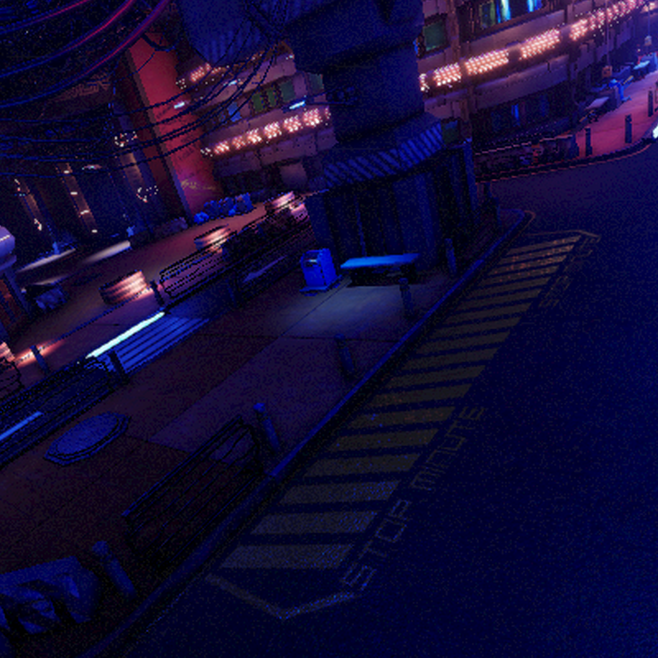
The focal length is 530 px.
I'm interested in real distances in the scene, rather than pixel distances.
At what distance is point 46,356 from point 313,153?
22.1m

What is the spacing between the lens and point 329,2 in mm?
15018

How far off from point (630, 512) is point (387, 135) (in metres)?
12.4

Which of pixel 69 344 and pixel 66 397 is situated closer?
pixel 66 397

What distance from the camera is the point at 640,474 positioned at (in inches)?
292

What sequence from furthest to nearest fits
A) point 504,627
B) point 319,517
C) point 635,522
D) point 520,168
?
point 520,168 > point 319,517 > point 635,522 > point 504,627

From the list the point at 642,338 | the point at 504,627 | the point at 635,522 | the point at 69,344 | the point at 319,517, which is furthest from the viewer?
the point at 69,344

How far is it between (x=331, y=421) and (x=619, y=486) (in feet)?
16.3

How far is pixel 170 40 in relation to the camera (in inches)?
1498

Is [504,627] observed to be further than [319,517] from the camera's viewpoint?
No

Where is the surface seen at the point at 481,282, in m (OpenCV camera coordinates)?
(4.08, -1.17, 15.14)

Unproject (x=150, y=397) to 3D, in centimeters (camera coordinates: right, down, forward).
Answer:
(-482, 187, 1360)

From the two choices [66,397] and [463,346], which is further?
[66,397]

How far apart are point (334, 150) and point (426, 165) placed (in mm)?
2880

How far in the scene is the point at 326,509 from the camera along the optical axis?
8.26m

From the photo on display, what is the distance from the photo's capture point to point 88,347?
19260mm

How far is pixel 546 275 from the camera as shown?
565 inches

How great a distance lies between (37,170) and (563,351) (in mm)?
50340

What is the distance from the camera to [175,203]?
39356 millimetres

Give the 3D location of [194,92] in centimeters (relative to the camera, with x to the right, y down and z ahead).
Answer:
(-984, -1665, 3921)

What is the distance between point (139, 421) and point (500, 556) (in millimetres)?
9018

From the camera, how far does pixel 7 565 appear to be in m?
8.60

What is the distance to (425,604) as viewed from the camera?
6.27m
